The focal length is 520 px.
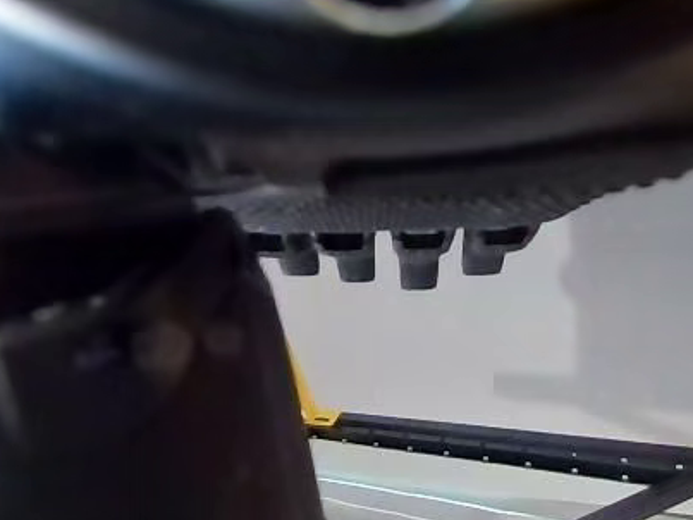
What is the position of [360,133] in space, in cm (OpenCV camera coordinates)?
(0.2, -1.6, 6.8)

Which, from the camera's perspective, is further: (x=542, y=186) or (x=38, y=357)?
(x=542, y=186)

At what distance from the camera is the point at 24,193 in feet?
0.221

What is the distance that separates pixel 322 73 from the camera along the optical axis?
0.064m

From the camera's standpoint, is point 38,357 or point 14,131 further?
point 14,131

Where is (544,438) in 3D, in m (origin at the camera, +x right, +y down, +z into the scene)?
(0.288, 0.259, 0.740)

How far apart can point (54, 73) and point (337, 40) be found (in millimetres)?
34

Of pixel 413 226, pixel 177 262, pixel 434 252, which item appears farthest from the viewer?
pixel 434 252

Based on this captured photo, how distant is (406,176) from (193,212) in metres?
0.030

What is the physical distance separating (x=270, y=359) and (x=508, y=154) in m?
0.043

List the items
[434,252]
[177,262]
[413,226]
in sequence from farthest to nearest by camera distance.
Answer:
[434,252]
[413,226]
[177,262]

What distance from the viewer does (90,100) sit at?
2.59 inches

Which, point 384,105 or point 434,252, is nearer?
point 384,105

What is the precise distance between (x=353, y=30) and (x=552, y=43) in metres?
0.024

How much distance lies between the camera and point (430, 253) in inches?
6.10

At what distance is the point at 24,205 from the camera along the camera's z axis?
0.067 metres

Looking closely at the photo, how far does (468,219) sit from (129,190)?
0.175 ft

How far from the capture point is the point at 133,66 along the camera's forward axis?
63 millimetres

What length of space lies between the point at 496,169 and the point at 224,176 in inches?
1.48

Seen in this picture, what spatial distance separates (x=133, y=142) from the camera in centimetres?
7.0

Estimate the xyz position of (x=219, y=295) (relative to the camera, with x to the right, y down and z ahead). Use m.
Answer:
(-0.016, 0.004, 0.064)

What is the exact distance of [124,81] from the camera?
0.209 ft

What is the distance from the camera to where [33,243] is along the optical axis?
0.214ft
